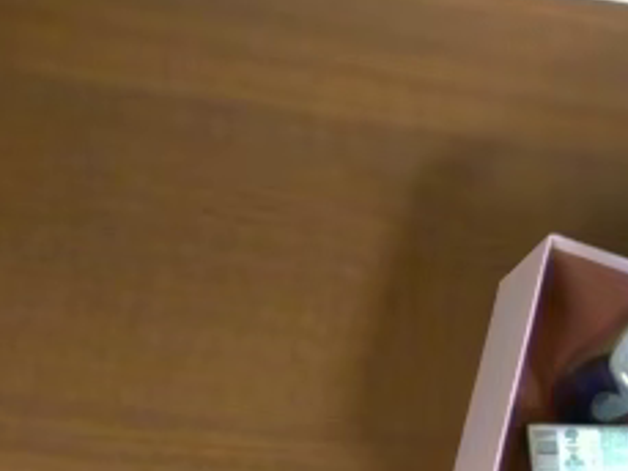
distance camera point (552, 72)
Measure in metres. 0.712 metres, roughly.
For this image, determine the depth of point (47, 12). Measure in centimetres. Depth: 67.4 centimetres.
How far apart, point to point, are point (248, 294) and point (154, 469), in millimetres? Somewhere around 129 millimetres.
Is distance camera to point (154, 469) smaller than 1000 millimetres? Yep.
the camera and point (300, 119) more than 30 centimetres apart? Yep.
